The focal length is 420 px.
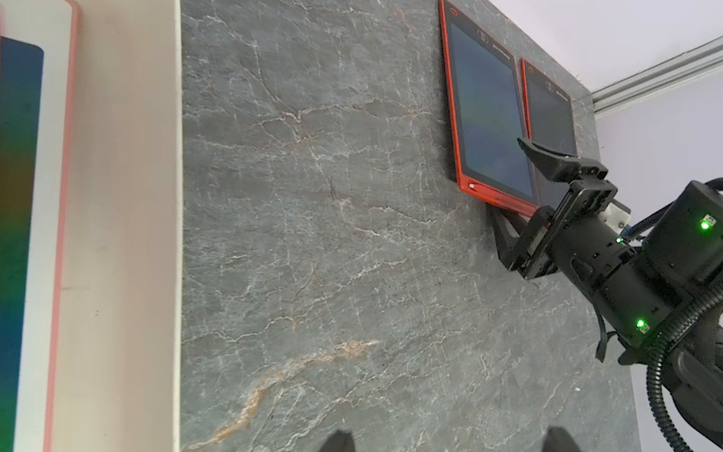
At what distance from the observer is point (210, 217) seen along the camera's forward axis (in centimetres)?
27.4

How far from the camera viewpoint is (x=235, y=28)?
1.006 feet

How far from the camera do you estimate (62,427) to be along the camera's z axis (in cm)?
21.2

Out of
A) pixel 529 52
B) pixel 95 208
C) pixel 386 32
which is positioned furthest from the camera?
pixel 529 52

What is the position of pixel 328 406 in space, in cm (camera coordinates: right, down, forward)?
(-1.9, 11.2, 29.5)

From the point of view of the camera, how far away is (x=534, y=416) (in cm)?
43.1

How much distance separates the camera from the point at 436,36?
446 millimetres

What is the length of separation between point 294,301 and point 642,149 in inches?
27.75

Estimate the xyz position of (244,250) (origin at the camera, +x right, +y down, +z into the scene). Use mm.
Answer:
(-69, 14, 282)

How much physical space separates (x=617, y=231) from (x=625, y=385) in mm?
414

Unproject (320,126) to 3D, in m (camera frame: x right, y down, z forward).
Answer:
(-0.028, -0.071, 0.333)

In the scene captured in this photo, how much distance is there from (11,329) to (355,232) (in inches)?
7.62

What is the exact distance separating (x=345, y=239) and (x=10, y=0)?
20.9cm

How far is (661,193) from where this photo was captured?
26.01 inches

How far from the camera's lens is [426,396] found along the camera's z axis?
34.7 cm

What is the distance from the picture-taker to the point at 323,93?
1.119 feet

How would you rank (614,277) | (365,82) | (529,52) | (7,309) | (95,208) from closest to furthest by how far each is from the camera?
(7,309) → (95,208) → (614,277) → (365,82) → (529,52)

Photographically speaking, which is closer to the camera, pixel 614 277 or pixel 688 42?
pixel 614 277

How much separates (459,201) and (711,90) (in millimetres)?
555

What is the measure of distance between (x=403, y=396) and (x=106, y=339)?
20.0cm

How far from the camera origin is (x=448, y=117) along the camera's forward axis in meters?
0.43

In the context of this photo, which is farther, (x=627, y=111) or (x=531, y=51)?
(x=627, y=111)

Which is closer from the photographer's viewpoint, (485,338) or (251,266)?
(251,266)
